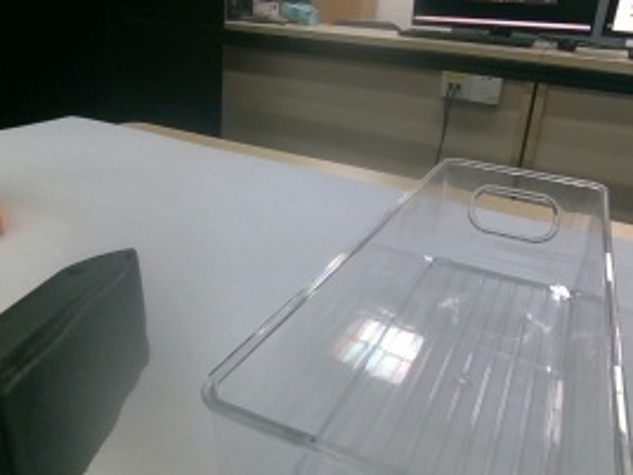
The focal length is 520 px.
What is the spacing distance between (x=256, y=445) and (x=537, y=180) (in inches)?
9.87

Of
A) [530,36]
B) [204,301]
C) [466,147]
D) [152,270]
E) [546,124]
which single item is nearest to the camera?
[204,301]

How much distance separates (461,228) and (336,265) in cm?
17.7

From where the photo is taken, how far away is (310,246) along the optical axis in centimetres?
36.8

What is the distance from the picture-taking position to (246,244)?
0.370m

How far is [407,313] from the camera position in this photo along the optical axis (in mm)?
293

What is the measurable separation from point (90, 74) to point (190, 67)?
0.872 feet

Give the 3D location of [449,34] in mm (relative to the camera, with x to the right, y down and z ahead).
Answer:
(440, -670, 1654)

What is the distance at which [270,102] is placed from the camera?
5.714 ft

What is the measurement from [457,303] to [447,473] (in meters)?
0.125

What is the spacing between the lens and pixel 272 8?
199.9 cm

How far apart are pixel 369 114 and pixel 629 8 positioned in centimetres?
82.5

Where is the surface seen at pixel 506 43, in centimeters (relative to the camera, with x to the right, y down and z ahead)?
(57.5, -58.6, 150.6)

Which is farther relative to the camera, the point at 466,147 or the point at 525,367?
the point at 466,147

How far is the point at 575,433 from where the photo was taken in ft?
0.637

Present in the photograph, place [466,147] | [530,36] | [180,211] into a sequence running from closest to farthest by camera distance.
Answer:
[180,211]
[466,147]
[530,36]

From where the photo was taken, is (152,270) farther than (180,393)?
Yes

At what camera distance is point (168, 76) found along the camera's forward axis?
1480 millimetres

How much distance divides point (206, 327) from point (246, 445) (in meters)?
0.160

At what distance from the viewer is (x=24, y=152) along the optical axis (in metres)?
0.543

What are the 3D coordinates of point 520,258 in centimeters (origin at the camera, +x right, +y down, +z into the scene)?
(13.5, 1.4, 33.2)

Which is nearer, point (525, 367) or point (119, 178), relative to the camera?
point (525, 367)

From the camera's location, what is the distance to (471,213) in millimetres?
335
